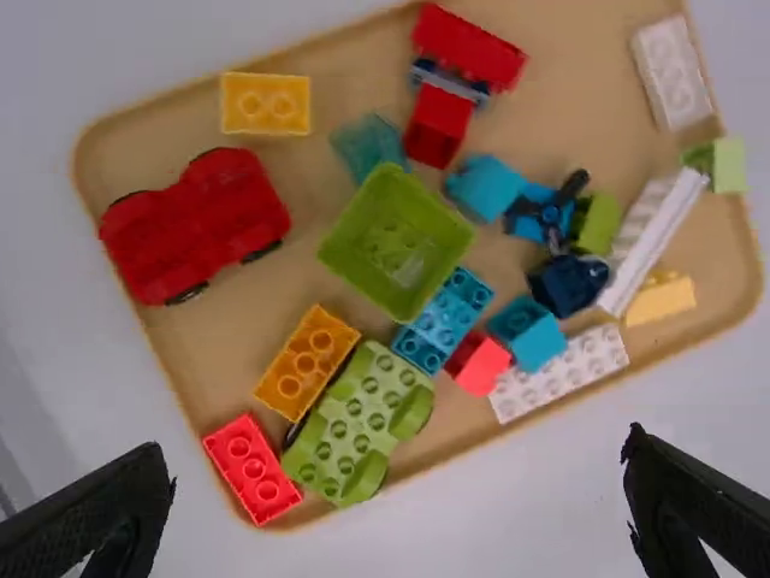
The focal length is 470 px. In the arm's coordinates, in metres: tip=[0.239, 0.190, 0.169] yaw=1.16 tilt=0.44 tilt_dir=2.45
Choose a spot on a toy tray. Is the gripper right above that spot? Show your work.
Toy tray: pixel (218, 349)
Going straight down, the gripper lands at: (356, 344)
Gap right in the picture ≈ -0.083 m
Gap up in the picture ≈ -0.005 m
Picture right, in the arm's axes = (cos(yaw), sin(yaw)) = (cos(1.16), sin(1.16)) = (0.399, 0.917)
Picture up, in the arm's axes = (-sin(yaw), cos(yaw)) = (-0.917, 0.399)
Move = gap right · picture right + gap up · picture up = -0.083 · (0.399, 0.917) + (-0.005) · (-0.917, 0.399) = (-0.029, -0.078) m
Goal = tip + move = (0.239, 0.190) + (-0.029, -0.078) = (0.210, 0.112) m
Distance to move = √((-0.029)² + (-0.078)²) = 0.083 m
Lined up (within 0.02 m)? 0.083 ≥ 0.02, so no
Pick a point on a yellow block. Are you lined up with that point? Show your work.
Yellow block: pixel (266, 105)
Going straight down, the gripper lands at: (356, 344)
Gap right in the picture ≈ -0.048 m
Gap up in the picture ≈ 0.133 m
Picture right, in the arm's axes = (cos(yaw), sin(yaw)) = (cos(1.16), sin(1.16)) = (0.399, 0.917)
Picture up, in the arm's axes = (-sin(yaw), cos(yaw)) = (-0.917, 0.399)
Move = gap right · picture right + gap up · picture up = -0.048 · (0.399, 0.917) + 0.133 · (-0.917, 0.399) = (-0.141, 0.009) m
Goal = tip + move = (0.239, 0.190) + (-0.141, 0.009) = (0.098, 0.199) m
Distance to move = √((-0.141)² + 0.009²) = 0.141 m
Lined up (within 0.02 m)? 0.141 ≥ 0.02, so no
